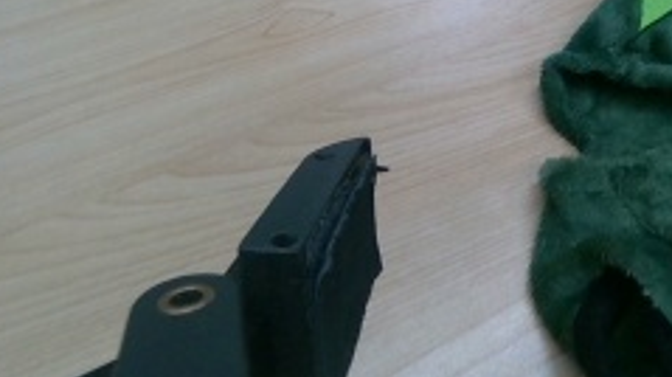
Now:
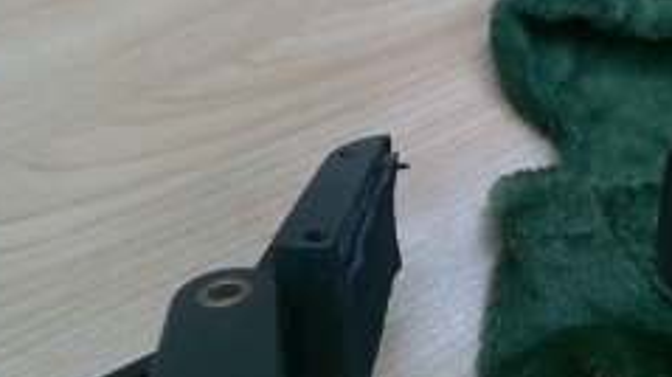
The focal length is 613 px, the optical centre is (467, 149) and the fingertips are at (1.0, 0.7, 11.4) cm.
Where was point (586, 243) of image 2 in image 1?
[598, 196]
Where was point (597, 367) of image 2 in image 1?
[607, 255]
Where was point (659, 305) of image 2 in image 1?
[643, 235]
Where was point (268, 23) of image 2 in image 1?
[397, 69]
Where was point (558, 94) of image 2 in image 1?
[583, 118]
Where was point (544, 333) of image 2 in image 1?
[572, 246]
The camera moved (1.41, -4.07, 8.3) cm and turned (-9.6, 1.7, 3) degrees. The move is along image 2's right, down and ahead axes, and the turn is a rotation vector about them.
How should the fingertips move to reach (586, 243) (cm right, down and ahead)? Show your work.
Match in image 1: (598, 196)
Lens distortion: small
Corrected for the turn = (598, 196) rotated by (9.6, -1.7, -3) degrees = (579, 87)
Shift in y = 87 − 243 = -156 px
Pixels from centre = 87 − 149 = -62 px
Depth = (focal length × move down − pixels from centre × move ahead) ÷ shift = (613 × (-4.07) − (-62) × 8.3) ÷ (-156) = (-2494.91 − (-514.6)) ÷ (-156) = -1980.31 ÷ (-156) = 12.7 cm
Right of the camera = (x − centre x) × depth ÷ focal length = (586 − 467) × 12.7 ÷ 613 = 2.5 cm
Down from the camera = (y − centre y) × depth ÷ focal length = (243 − 149) × 12.7 ÷ 613 = 1.9 cm
From the fingertips = (right, down, depth) − fingertips = (2.5, 1.9, 12.7) − (1.0, 0.7, 11.4) = (1.5, 1.2, 1.3) cm
Would the fingertips close on that exact spot? maybe
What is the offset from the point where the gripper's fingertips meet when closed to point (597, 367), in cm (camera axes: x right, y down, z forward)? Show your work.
Match in image 1: (607, 255)
Lens distortion: small
Corrected for the turn = (607, 255) rotated by (9.6, -1.7, -3) degrees = (589, 144)
Shift in y = 144 − 367 = -223 px
Pixels from centre = 144 − 149 = -5 px
Depth = (focal length × move down − pixels from centre × move ahead) ÷ shift = (613 × (-4.07) − (-5) × 8.3) ÷ (-223) = (-2494.91 − (-41.5)) ÷ (-223) = -2453.41 ÷ (-223) = 11.0 cm
Right of the camera = (x − centre x) × depth ÷ focal length = (597 − 467) × 11.0 ÷ 613 = 2.3 cm
Down from the camera = (y − centre y) × depth ÷ focal length = (367 − 149) × 11.0 ÷ 613 = 3.9 cm
From the fingertips = (right, down, depth) − fingertips = (2.3, 3.9, 11.0) − (1.0, 0.7, 11.4) = (1.3, 3.2, -0.4) cm
Would the fingertips close on that exact spot? no
